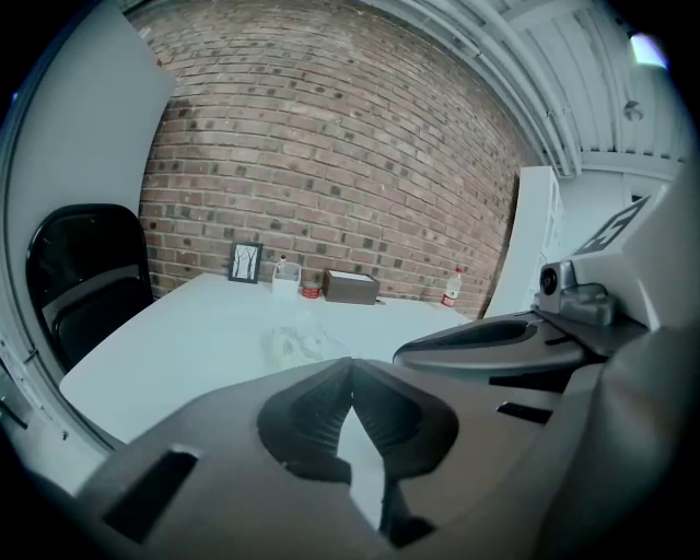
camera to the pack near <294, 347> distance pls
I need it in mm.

I'd estimate 231 mm.

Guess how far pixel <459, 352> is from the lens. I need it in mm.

Approximately 72 mm.

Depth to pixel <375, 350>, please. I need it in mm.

Looks like 382 mm.

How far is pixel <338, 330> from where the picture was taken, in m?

About 0.429 m from the camera.

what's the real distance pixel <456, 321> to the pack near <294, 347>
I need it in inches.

Around 29.2 in.

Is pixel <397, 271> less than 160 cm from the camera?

yes

